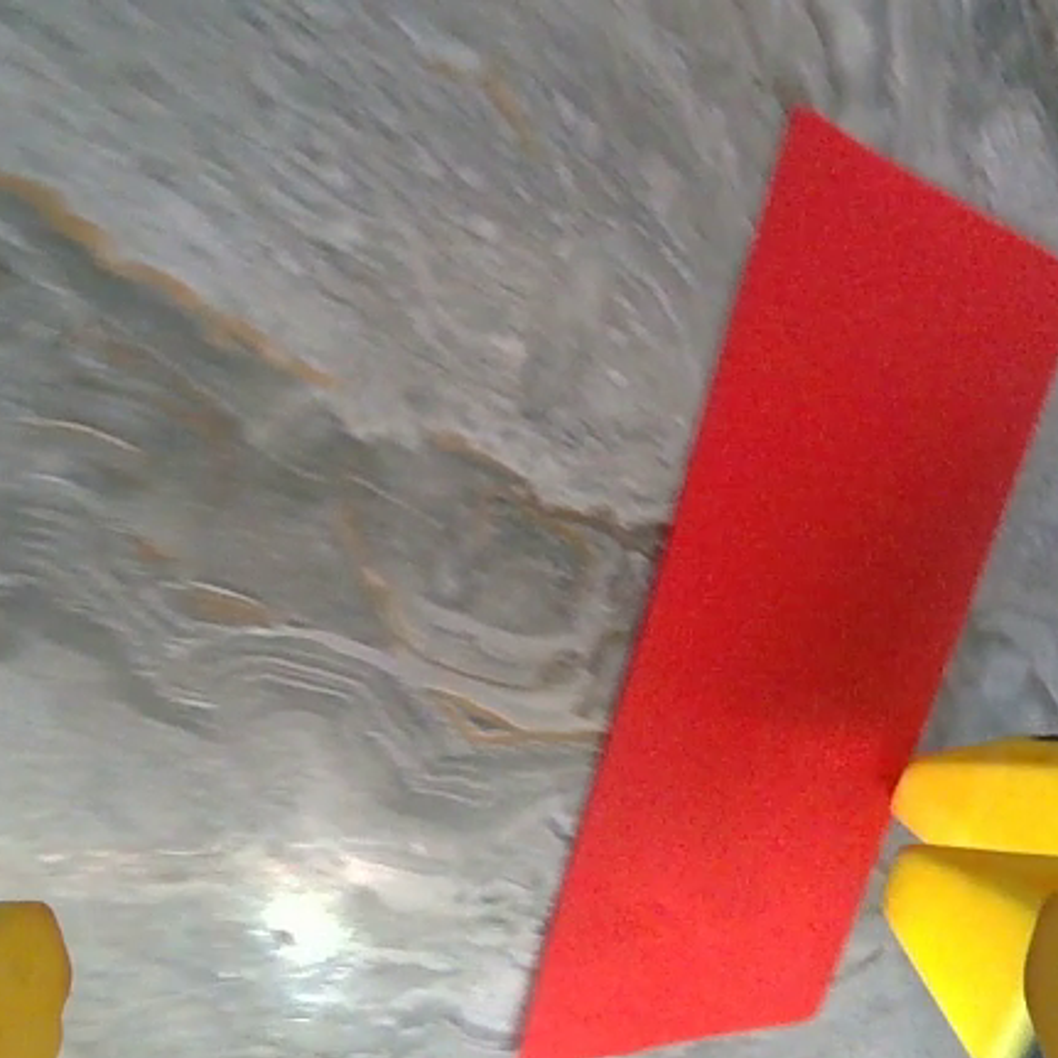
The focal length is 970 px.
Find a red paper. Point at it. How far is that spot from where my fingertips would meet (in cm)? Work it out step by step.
Where the fingertips would meet: pixel (541, 952), depth ≈ 9.3 cm
Red paper: pixel (899, 325), depth ≈ 20.0 cm
Forward = object depth − fingertip depth = 20.0 − 9.3 = 10.7 cm
Right of the fingertips ≈ 7.6 cm
Down from the fingertips ≈ -9.0 cm
Straight-line distance = √(forward² + right² + down²) = √(10.7² + 7.6² + (-9.0)²) = 15.9 cm
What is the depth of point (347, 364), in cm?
14.0
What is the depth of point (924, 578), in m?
0.235
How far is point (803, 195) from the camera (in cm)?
17.9
